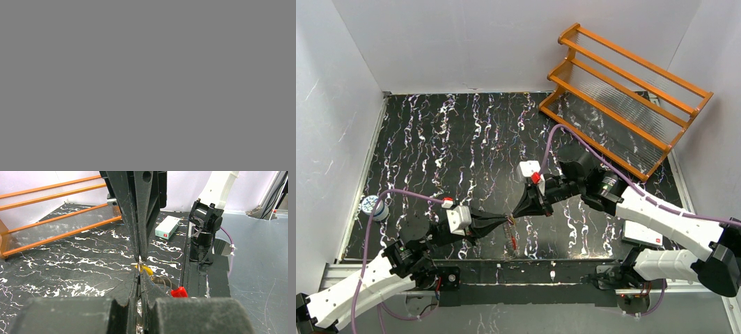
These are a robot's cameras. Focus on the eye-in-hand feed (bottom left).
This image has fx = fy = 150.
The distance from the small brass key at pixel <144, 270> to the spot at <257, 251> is 512 millimetres.
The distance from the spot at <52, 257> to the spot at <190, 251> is 474 millimetres.
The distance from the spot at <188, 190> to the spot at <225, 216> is 205 millimetres.
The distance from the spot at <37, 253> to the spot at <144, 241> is 542 millimetres.
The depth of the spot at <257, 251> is 477 millimetres.
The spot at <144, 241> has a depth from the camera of 146 millimetres.
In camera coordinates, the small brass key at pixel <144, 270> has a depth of 134 millimetres.
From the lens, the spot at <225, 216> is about 650 millimetres away.
